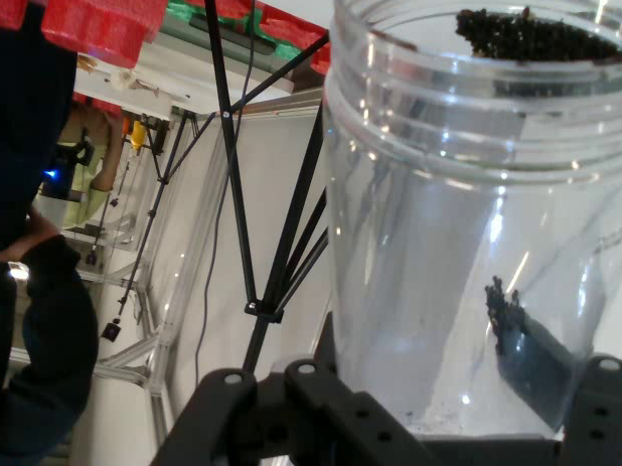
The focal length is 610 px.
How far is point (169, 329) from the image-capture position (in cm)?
353.1

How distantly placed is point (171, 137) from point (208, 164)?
0.634 metres

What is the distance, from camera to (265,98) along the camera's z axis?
59.37 inches

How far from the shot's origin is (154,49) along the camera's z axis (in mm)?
1307

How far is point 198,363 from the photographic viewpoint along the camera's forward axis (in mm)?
2766

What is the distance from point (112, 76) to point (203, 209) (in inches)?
46.78

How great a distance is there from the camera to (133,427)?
3498mm

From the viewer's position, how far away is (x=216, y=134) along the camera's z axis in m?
3.222

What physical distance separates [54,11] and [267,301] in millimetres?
507

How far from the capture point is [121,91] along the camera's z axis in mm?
2230

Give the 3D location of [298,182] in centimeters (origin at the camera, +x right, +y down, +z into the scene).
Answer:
(-2.0, -7.8, 94.2)

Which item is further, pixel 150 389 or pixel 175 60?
pixel 150 389

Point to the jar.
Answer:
(464, 244)

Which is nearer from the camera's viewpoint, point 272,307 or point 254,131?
point 272,307

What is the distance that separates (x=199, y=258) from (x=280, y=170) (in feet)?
3.875

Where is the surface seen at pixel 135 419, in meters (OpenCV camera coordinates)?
(-0.998, 1.061, 3.491)

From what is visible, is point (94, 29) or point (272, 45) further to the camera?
point (272, 45)

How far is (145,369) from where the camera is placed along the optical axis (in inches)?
148.69
